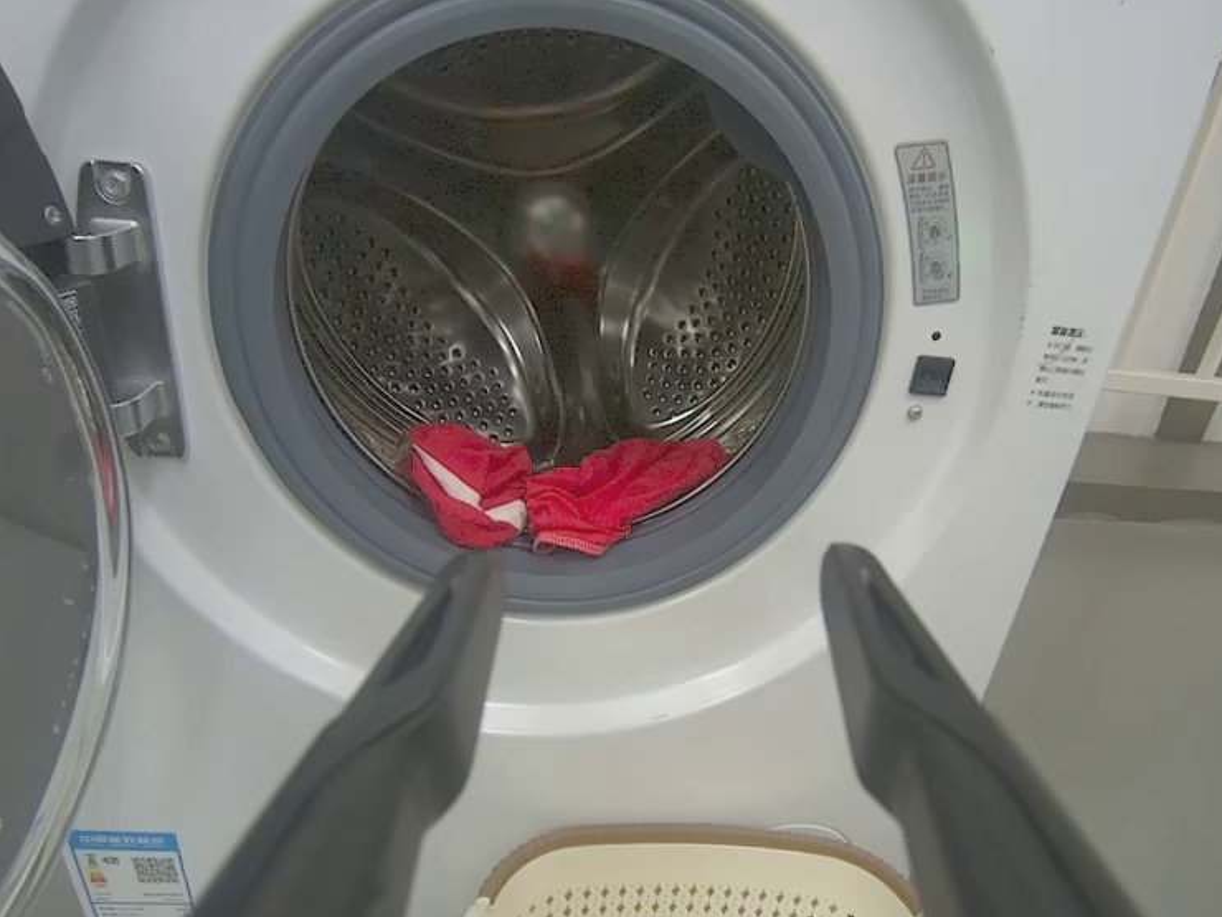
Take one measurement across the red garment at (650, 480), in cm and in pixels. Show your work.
Actual size: about 13.4 cm
Edges: (533, 528), (723, 451)
Size in the image = sqrt((723 - 533)^2 + (528 - 451)^2) = 205 px
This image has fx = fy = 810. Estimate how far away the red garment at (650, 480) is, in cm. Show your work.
Depth = focal length * actual size / size in the image = 810 * 13.4 / 205 = 52.9 cm
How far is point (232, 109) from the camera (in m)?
0.333
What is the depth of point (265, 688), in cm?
45.1
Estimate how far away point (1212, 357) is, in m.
1.307
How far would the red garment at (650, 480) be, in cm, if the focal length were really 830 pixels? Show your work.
Depth = focal length * actual size / size in the image = 830 * 13.4 / 205 = 54.3 cm
